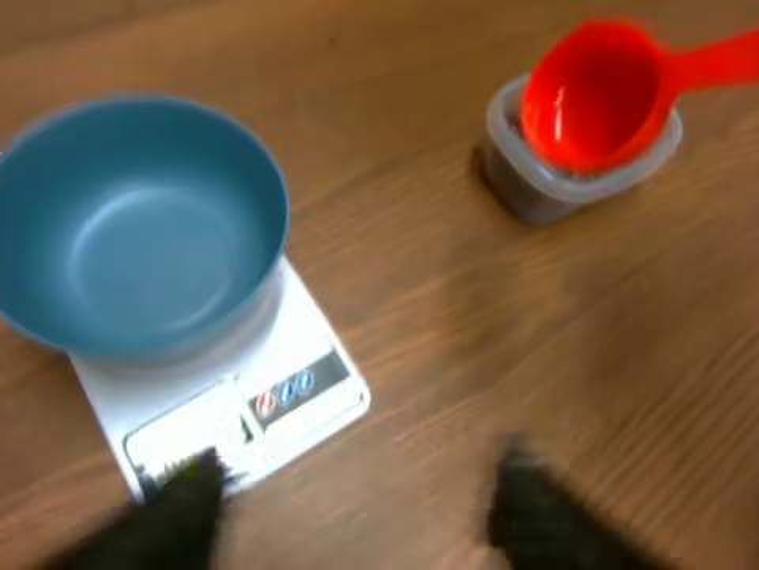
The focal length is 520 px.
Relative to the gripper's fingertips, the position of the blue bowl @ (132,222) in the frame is higher.
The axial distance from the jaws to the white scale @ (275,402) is 19.1 centimeters.
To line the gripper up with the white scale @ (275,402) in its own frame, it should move 5.9 centimeters left and 13.9 centimeters down.
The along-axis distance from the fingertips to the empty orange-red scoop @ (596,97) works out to 18.4 centimeters.
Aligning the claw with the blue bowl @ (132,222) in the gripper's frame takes 15.9 centimeters left and 4.0 centimeters down.
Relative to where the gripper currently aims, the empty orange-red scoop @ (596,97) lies 10.7 centimeters right and 4.6 centimeters up.
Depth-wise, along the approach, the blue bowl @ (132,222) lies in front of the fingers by 25.5 centimeters.
